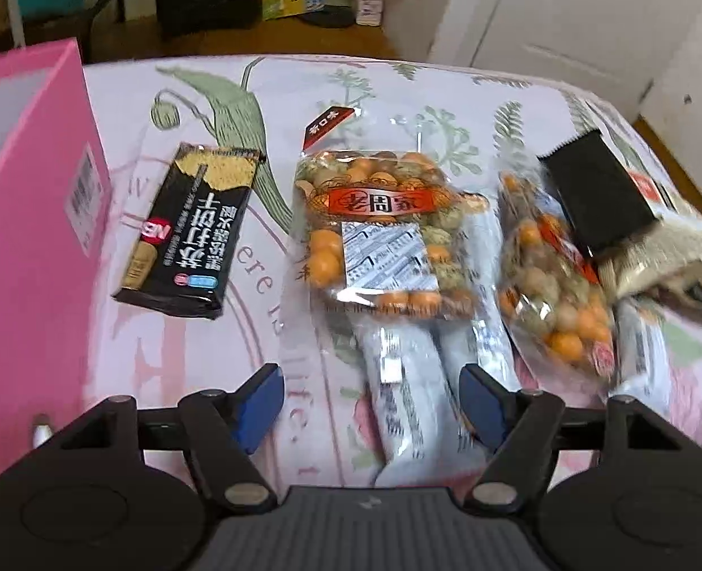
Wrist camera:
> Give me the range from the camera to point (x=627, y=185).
23.4 centimeters
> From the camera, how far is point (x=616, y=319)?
23.0 centimeters
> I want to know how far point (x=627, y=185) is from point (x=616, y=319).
9.1 centimeters
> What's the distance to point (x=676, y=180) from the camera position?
118.6 centimeters
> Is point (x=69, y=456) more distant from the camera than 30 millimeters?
Yep
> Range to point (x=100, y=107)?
27.5 centimeters
